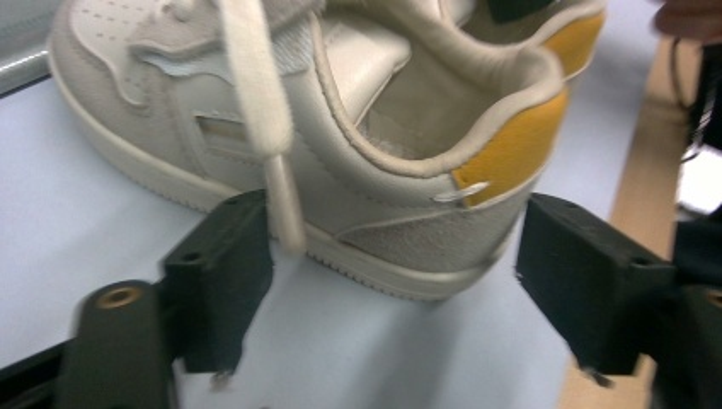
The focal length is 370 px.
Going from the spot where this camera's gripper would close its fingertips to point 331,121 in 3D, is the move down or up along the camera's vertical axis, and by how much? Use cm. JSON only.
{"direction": "up", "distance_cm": 2.5}

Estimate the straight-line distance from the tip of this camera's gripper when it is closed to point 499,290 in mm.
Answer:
46

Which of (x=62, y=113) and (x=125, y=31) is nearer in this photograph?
(x=125, y=31)

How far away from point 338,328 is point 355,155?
0.177 ft

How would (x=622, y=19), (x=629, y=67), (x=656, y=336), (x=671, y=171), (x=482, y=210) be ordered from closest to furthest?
(x=656, y=336) < (x=482, y=210) < (x=671, y=171) < (x=629, y=67) < (x=622, y=19)

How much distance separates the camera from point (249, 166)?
0.099 metres

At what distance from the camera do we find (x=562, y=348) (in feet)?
0.388

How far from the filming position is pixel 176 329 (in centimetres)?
6.3

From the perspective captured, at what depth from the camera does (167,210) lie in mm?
118

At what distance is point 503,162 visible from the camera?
0.085 meters

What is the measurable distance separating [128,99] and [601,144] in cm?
20.4

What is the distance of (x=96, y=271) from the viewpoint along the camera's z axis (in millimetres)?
104

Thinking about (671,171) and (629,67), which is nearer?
(671,171)

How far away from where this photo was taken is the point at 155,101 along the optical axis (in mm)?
99

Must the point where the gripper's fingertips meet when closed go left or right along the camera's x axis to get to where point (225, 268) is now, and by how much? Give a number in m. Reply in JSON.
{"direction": "left", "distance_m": 0.035}

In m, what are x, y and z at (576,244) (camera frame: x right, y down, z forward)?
(0.043, 0.008, 0.073)

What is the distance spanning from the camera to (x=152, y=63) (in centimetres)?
9.4

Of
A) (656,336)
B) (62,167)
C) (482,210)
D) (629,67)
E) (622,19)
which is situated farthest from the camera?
(622,19)

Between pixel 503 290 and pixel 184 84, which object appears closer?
pixel 184 84

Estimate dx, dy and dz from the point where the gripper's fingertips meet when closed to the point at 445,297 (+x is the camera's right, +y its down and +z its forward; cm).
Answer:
(1.6, 2.3, 0.3)

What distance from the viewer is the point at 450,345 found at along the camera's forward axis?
11.2 cm

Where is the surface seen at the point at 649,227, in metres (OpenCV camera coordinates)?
(0.128, 0.010, 0.161)

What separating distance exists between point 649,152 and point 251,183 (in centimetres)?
20.3

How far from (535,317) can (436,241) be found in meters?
0.054

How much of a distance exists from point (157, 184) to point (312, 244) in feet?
0.174

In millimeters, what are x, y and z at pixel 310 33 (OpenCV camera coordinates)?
(-10, -35, 76)
